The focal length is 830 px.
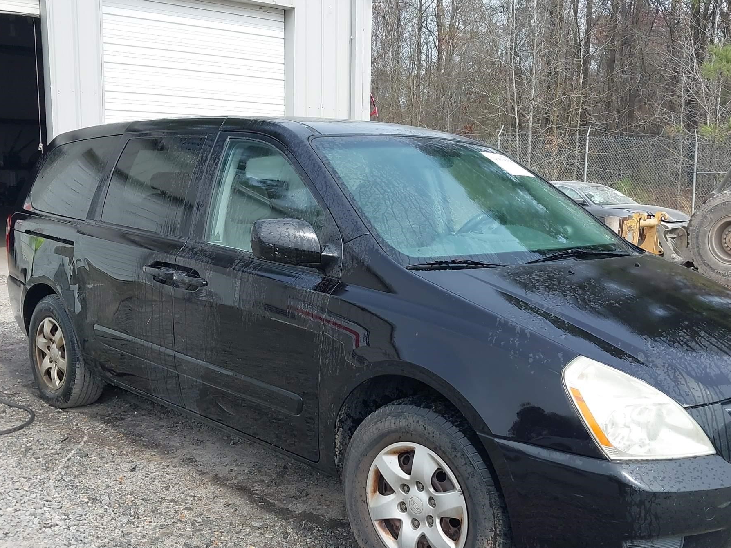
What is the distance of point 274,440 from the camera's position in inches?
144

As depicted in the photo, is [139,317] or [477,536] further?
[139,317]

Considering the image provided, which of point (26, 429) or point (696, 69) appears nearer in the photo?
point (26, 429)

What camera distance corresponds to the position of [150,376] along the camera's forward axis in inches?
170

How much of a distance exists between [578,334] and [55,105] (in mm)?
9210

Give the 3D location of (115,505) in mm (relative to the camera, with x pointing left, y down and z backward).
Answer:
(1165, 1081, -3853)

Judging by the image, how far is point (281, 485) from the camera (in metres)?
4.11

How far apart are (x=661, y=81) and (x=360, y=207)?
28067mm

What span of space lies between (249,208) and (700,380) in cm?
211

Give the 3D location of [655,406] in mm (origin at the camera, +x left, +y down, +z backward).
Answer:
(-931, 426, -2644)

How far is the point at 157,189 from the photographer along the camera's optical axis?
4416 mm

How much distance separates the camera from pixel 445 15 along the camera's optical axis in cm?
3176

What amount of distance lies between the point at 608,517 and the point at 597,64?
31378 mm

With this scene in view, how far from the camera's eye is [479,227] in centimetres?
369

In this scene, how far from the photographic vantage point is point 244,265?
12.3 ft

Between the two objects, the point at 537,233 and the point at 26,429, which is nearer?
the point at 537,233

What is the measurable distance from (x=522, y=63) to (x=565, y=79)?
1.69 m

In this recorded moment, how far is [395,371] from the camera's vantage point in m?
3.06

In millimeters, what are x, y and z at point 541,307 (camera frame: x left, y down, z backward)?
(-631, 121, -2987)

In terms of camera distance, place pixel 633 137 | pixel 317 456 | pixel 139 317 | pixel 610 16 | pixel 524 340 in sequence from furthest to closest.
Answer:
pixel 610 16 → pixel 633 137 → pixel 139 317 → pixel 317 456 → pixel 524 340

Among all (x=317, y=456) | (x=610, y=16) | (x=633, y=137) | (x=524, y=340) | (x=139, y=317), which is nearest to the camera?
(x=524, y=340)

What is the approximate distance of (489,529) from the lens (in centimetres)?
278

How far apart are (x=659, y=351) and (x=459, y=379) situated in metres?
0.69
